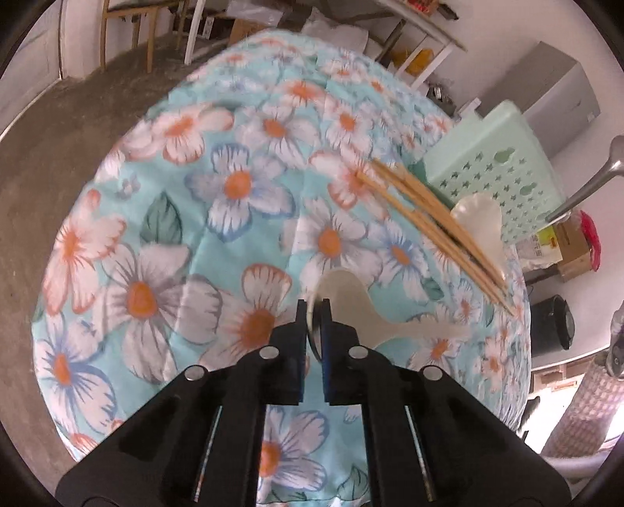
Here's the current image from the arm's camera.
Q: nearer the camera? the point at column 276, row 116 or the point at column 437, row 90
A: The point at column 276, row 116
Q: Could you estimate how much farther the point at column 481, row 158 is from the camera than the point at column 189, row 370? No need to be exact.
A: 11 cm
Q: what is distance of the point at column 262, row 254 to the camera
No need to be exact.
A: 12 cm
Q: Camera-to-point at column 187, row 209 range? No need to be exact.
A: 11 cm
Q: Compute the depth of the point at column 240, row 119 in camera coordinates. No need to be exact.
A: 14 cm
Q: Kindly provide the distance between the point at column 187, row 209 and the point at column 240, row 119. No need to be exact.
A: 8 cm
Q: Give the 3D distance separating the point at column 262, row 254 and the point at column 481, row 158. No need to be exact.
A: 21 cm
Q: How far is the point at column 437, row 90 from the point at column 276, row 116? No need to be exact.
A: 203 cm
